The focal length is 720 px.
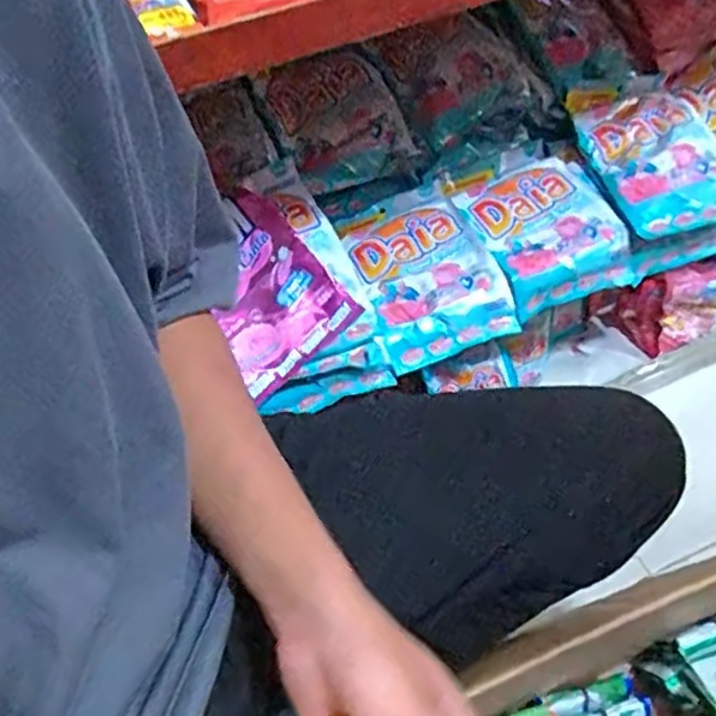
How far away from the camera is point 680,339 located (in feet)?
3.50

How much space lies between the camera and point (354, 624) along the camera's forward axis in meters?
0.36

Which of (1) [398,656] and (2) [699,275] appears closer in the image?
(1) [398,656]

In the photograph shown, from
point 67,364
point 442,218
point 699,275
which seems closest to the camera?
point 67,364

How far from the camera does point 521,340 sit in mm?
1003

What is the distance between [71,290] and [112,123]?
7.5cm

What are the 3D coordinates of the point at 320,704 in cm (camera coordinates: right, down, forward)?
(-1.9, 17.4, 36.0)

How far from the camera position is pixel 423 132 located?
0.81 meters

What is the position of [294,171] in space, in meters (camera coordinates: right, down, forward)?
(-0.069, -0.204, 0.781)

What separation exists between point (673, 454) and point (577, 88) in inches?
18.57

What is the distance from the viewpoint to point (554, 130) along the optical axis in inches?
33.44

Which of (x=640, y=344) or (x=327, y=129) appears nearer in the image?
(x=327, y=129)

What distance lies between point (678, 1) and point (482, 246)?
40.9cm

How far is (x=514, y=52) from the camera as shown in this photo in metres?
0.85

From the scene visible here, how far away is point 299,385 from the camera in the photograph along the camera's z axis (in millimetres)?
693

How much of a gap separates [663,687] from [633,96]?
0.65 metres

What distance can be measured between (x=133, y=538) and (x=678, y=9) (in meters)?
0.88

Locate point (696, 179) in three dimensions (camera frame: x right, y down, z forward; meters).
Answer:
(0.370, -0.195, 0.785)

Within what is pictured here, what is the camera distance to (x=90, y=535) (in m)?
0.31

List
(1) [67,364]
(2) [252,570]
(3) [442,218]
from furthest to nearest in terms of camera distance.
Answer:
(3) [442,218] > (2) [252,570] > (1) [67,364]

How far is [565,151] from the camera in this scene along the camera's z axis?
0.85 metres

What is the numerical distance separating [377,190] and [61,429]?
588 millimetres

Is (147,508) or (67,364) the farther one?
(147,508)
